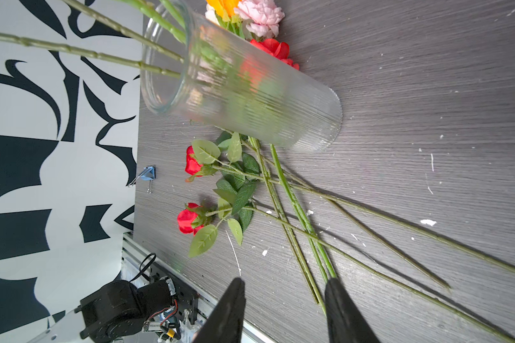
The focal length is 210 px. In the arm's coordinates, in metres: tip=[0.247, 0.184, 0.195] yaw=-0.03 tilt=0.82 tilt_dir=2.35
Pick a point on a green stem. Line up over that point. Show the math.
Green stem: pixel (294, 200)
Spot straight below the gripper: (385, 222)
Gap right in the picture ≈ -0.112 m
Gap up in the picture ≈ 0.020 m
Picture right, in the arm's axes = (cos(yaw), sin(yaw)) = (cos(-0.03), sin(-0.03)) = (1.000, -0.030)
Picture up, in the arm's axes = (-sin(yaw), cos(yaw)) = (0.030, 1.000)
Move = gap right · picture right + gap up · picture up = -0.112 · (1.000, -0.030) + 0.020 · (0.030, 1.000) = (-0.111, 0.023) m
Goal = tip + move = (0.247, 0.184) + (-0.111, 0.023) = (0.136, 0.207) m
Distance to move = √((-0.111)² + 0.023²) = 0.113 m
Lined up before the move (within 0.02 m)? 0.113 ≥ 0.02, so no
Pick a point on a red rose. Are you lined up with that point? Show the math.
Red rose: pixel (186, 216)
Spot straight below the gripper: (385, 222)
Gap right in the picture ≈ -0.325 m
Gap up in the picture ≈ -0.015 m (measured parallel to the ground, though from here the point appears above the landing spot)
Picture right, in the arm's axes = (cos(yaw), sin(yaw)) = (cos(-0.03), sin(-0.03)) = (1.000, -0.030)
Picture up, in the arm's axes = (-sin(yaw), cos(yaw)) = (0.030, 1.000)
Move = gap right · picture right + gap up · picture up = -0.325 · (1.000, -0.030) + (-0.015) · (0.030, 1.000) = (-0.325, -0.005) m
Goal = tip + move = (0.247, 0.184) + (-0.325, -0.005) = (-0.078, 0.179) m
Distance to move = √((-0.325)² + (-0.005)²) = 0.325 m
Lined up (within 0.02 m)? 0.325 ≥ 0.02, so no
